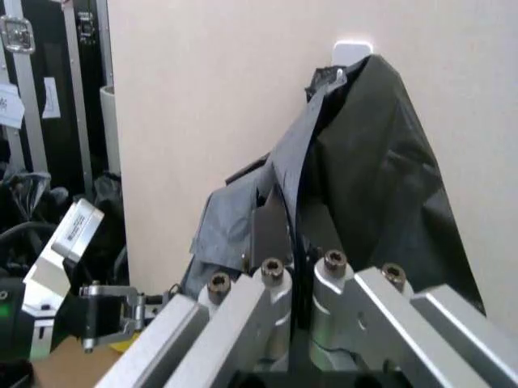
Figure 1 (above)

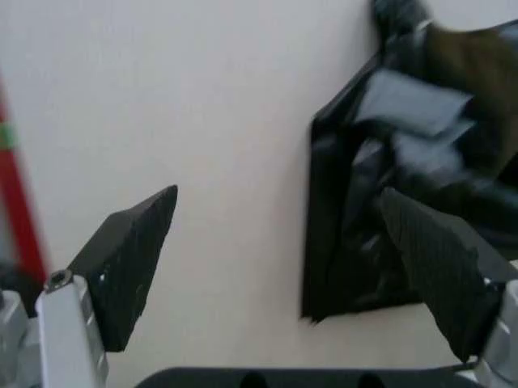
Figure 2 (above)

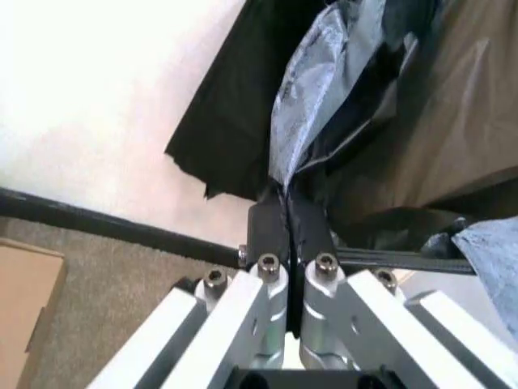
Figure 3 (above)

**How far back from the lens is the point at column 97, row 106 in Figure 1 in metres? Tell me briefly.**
Roughly 1.101 metres.

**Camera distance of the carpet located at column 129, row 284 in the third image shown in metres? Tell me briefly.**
0.521 metres, roughly.

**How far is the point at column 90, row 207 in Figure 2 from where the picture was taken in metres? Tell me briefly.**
Somewhere near 0.445 metres.

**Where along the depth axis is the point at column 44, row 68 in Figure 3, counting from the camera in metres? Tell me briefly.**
0.344 metres.

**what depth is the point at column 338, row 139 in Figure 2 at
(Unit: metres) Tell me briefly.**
Its depth is about 0.377 metres.

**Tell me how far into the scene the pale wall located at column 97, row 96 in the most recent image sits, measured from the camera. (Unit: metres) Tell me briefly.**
0.374 metres or so.

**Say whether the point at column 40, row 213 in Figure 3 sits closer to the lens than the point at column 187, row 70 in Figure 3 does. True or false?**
False.

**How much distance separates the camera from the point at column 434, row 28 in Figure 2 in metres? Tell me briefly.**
That's 0.365 metres.

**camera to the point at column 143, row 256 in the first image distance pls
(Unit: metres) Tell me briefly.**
It's roughly 0.759 metres from the lens.

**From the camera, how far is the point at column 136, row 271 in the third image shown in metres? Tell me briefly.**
About 0.539 metres.

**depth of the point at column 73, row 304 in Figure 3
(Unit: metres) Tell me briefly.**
Close to 0.459 metres.

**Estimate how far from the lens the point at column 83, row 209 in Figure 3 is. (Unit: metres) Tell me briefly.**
Around 0.496 metres.

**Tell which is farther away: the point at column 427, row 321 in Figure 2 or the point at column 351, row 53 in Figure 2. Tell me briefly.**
It's the point at column 427, row 321 in Figure 2.

